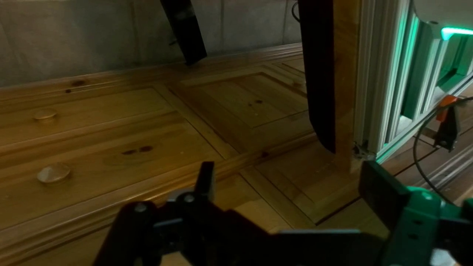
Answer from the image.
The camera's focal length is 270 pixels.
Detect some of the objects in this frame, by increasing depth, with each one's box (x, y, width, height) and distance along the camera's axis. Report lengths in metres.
aluminum profile frame: [367, 0, 43, 151], 0.287 m
wooden board: [333, 0, 28, 173], 0.293 m
aluminum profile frame: [386, 6, 34, 136], 0.307 m
wooden board: [19, 175, 272, 91], 0.436 m
wooden board: [0, 112, 221, 117], 0.477 m
wooden board: [256, 142, 102, 81], 0.484 m
wooden cabinet: [0, 46, 317, 218], 0.495 m
wooden board: [170, 68, 143, 85], 0.698 m

